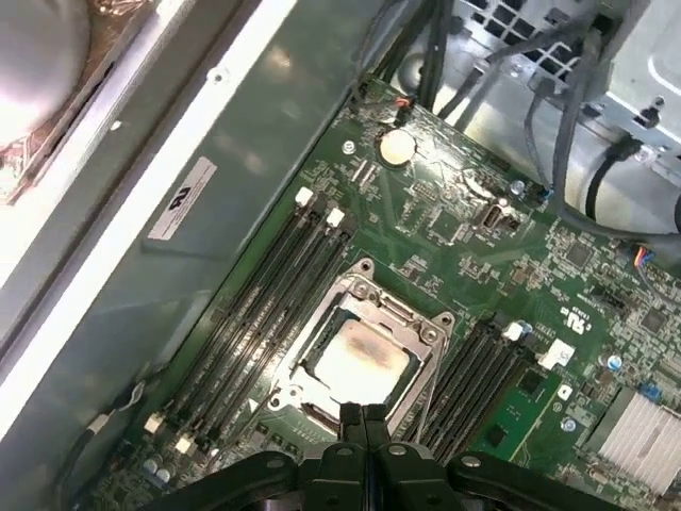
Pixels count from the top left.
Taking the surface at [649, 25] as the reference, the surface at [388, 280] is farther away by 7.9 cm.
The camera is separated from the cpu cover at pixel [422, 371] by 24.1 cm.
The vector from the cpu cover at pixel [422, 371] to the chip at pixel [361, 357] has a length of 3.7 cm.
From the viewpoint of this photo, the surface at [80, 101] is 26.3 cm away.
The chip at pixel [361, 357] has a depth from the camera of 23.4 cm.
